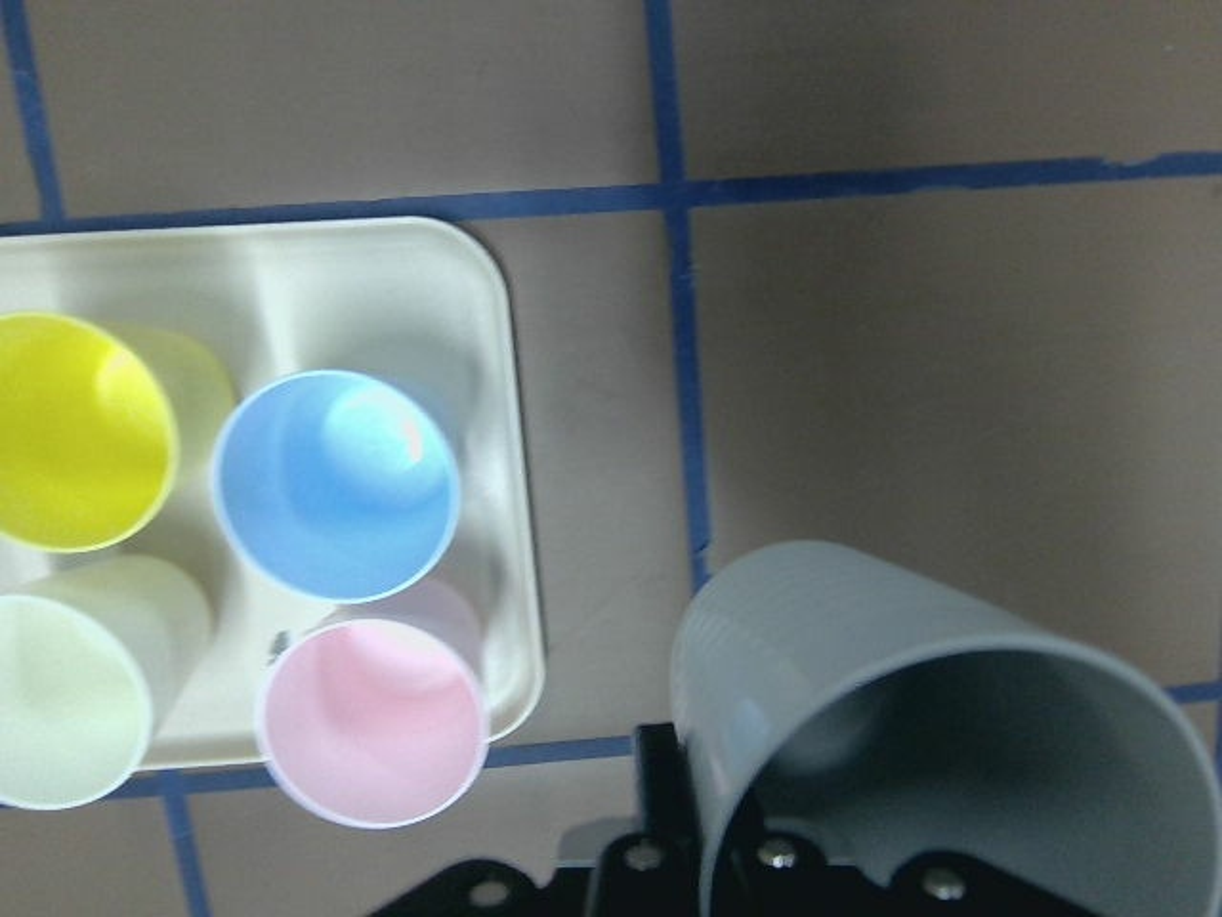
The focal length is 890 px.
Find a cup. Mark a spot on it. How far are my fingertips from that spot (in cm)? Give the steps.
Where the fingertips would meet: pixel (684, 779), depth ~ 16.0 cm
Cup: pixel (111, 409), depth ~ 32.4 cm
Forward = object depth - fingertip depth = 32.4 - 16.0 = 16.4 cm
Right of the fingertips ~ -19.7 cm
Down from the fingertips ~ -7.7 cm
Straight-line distance = sqrt(forward**2 + right**2 + down**2) = sqrt(16.4**2 + (-19.7)**2 + (-7.7)**2) = 26.8 cm
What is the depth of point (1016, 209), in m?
0.36
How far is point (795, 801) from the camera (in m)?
0.20
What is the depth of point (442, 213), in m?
0.35
